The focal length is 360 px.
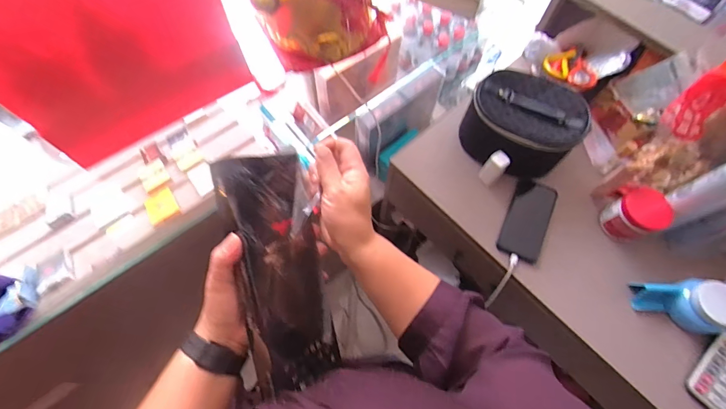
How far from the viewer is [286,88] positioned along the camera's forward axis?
1078 mm

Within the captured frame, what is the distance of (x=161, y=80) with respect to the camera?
475mm

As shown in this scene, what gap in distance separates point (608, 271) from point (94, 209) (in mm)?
1083

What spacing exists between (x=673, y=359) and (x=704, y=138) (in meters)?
0.393

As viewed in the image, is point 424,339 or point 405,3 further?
point 405,3

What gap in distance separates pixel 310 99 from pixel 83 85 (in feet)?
2.249

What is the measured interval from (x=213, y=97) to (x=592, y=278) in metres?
0.799

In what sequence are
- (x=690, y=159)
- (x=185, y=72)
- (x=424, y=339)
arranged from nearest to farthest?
(x=424, y=339) → (x=185, y=72) → (x=690, y=159)

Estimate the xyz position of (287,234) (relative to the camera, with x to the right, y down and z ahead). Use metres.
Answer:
(-0.080, 0.031, 0.376)

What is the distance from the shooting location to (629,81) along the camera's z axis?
2.309 ft

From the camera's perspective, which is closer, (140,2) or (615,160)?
(140,2)

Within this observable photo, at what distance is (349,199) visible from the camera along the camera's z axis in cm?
37.4

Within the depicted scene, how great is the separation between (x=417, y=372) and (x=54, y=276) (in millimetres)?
685

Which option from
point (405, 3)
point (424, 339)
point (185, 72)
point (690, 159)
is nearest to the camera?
point (424, 339)

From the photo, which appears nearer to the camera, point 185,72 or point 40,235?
point 185,72

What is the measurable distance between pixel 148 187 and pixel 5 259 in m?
0.319

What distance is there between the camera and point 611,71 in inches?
27.24

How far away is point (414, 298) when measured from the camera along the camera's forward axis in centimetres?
37.1

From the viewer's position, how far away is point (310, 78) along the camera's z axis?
104.3 centimetres

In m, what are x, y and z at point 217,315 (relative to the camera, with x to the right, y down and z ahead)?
(-0.145, 0.111, 0.354)

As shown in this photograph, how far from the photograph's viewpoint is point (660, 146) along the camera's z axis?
651mm

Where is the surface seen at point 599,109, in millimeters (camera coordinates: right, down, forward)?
(520, -208, 782)

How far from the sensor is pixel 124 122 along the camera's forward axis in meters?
0.488
